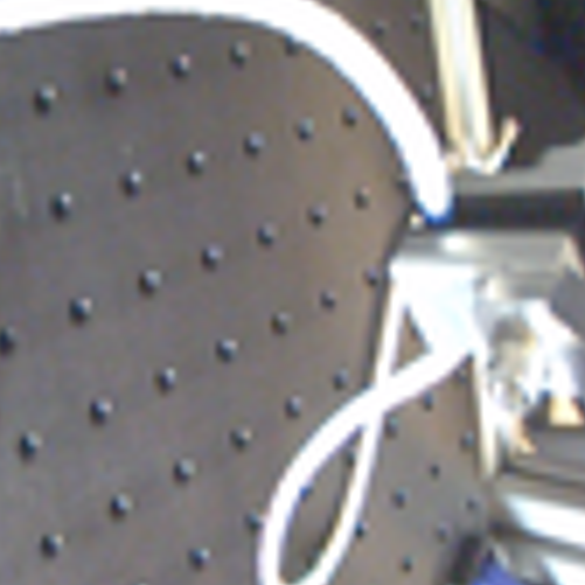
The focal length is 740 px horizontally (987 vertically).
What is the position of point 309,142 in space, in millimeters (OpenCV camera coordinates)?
(7, -44, 287)

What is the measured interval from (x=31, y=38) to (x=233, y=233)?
0.089m

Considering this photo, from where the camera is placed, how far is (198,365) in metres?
0.255

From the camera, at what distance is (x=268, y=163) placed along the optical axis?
27.4cm

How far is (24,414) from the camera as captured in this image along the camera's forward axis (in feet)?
0.702

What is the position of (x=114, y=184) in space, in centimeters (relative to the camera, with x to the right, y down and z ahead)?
(-5.7, -2.6, 23.3)

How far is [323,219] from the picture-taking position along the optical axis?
0.962ft

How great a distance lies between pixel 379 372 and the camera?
31.3 centimetres

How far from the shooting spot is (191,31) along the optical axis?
0.252 meters

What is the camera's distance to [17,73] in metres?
0.210

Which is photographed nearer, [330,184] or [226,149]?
[226,149]

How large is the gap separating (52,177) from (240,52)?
3.31 inches

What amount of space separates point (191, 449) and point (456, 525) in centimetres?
16.1

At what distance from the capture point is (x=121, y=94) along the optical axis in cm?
23.4

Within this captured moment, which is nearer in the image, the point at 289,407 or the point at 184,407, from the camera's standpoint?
the point at 184,407

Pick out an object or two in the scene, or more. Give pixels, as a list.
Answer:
- cable [184,3]

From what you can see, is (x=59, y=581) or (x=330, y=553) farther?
(x=330, y=553)

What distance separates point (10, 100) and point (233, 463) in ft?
0.403
